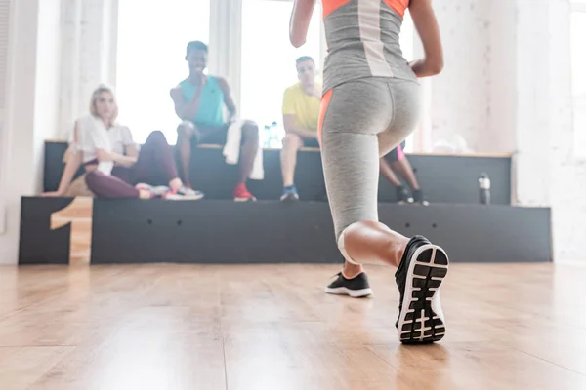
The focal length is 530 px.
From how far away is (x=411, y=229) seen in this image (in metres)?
3.25

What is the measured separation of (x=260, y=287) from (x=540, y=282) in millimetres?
1199

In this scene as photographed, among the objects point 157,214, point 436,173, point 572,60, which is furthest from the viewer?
point 572,60

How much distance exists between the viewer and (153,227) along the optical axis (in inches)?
118

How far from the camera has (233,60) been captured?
15.5ft

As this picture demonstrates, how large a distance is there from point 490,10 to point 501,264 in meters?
2.41

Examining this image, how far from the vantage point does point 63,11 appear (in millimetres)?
4117

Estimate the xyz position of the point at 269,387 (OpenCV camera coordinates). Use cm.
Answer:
(-3, 25, 68)

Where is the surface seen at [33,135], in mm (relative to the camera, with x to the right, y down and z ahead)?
(-1524, -353, 3100)

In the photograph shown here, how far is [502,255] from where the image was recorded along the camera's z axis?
3381 mm

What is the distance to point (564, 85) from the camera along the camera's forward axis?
4117mm

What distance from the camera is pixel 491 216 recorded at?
11.1 ft

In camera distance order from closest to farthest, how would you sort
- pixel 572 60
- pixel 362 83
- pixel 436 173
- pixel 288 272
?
1. pixel 362 83
2. pixel 288 272
3. pixel 436 173
4. pixel 572 60

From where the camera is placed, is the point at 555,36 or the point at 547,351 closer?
the point at 547,351

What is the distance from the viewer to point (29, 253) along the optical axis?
9.45 ft

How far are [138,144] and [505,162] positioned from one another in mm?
2633

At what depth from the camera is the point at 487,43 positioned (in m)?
4.57

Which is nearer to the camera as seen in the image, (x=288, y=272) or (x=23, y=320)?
(x=23, y=320)

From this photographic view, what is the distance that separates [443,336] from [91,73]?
4128 mm

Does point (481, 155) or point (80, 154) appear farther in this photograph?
point (481, 155)

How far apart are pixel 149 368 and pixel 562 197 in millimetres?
4333

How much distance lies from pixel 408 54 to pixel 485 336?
4.20m

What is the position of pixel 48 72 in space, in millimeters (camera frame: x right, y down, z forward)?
(-1577, -790, 3398)
